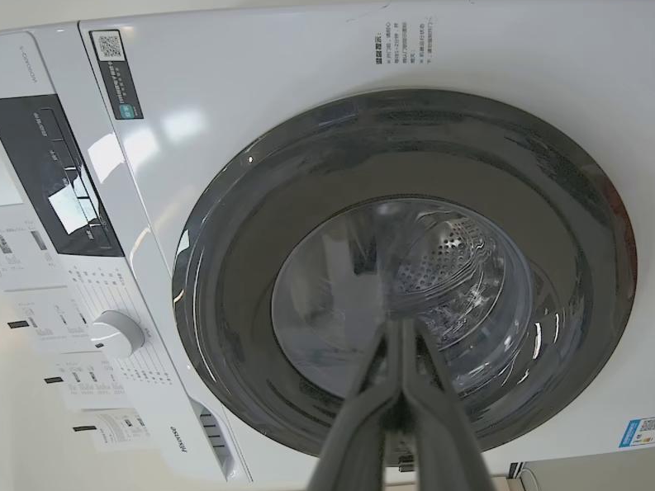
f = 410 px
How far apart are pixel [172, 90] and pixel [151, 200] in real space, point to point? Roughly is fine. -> Best guess: 11 cm.
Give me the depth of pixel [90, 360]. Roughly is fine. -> The camera is 89 cm from pixel [90, 360].
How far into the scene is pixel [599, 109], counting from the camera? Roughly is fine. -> Depth: 33 cm.
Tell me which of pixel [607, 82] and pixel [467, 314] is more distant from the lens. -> Pixel [467, 314] is the farther one.
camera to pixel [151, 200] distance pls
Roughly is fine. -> Depth: 41 cm.
